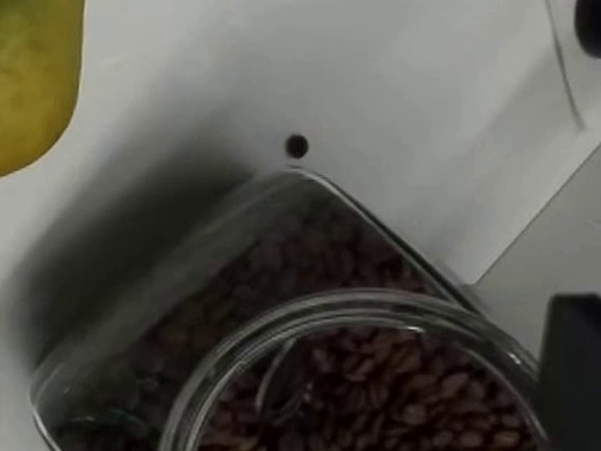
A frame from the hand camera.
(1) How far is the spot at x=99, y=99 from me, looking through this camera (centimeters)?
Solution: Estimated at 36.4 cm.
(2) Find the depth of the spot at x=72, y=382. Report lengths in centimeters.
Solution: Maybe 32.5 cm.
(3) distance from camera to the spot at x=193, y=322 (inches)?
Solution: I'd say 12.5 in.
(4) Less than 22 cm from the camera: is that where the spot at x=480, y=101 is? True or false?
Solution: false
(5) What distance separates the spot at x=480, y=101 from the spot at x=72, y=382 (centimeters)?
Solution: Estimated: 24.4 cm.
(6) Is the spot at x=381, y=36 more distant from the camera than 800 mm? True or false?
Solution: false
